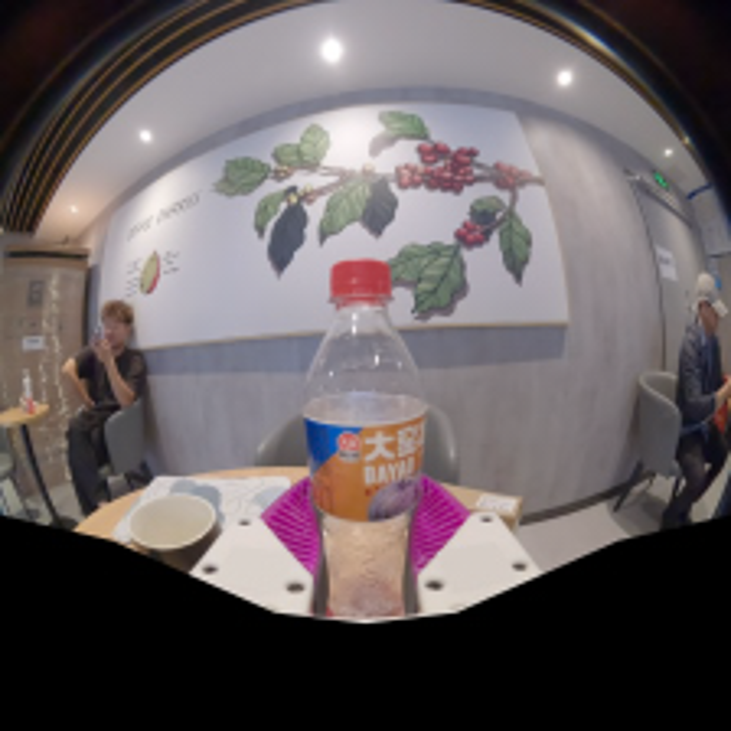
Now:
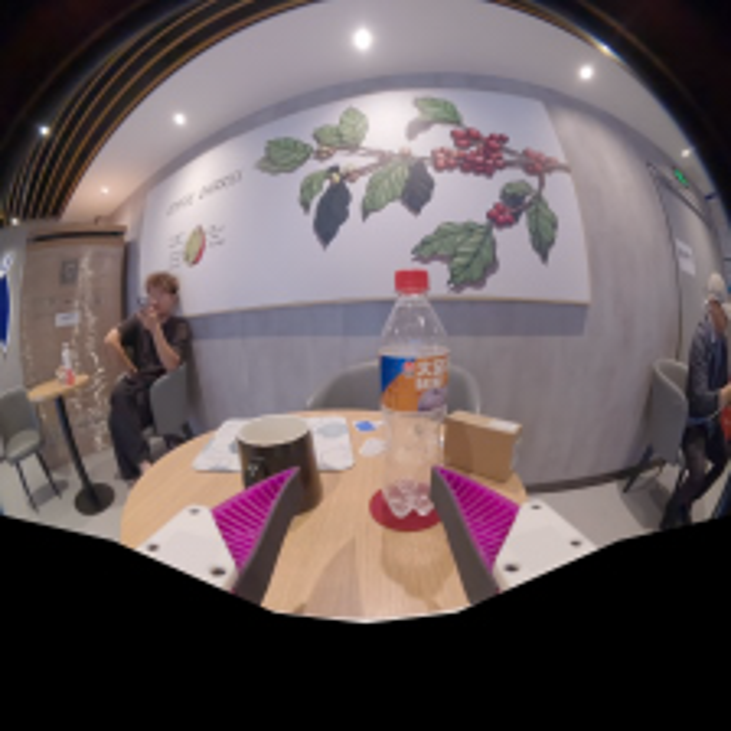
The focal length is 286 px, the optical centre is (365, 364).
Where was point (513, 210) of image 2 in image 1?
[484, 228]
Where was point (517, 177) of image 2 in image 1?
[487, 193]
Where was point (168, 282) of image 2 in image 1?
[122, 311]
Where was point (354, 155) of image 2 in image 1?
[313, 174]
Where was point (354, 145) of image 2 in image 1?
[314, 164]
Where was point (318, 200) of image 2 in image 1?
[273, 224]
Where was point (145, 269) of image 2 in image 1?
[104, 296]
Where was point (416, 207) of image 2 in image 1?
[377, 228]
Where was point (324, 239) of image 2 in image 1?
[279, 266]
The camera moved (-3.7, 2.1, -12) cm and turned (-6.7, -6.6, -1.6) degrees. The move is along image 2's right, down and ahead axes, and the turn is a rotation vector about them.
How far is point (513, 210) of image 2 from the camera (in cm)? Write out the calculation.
Same point in image 1: (484, 228)
Lens distortion: too large to triangulate
Estimated depth: about 101.6 cm
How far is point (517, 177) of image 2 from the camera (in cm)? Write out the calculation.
Same point in image 1: (487, 193)
Lens distortion: too large to triangulate
Estimated depth: about 96.0 cm
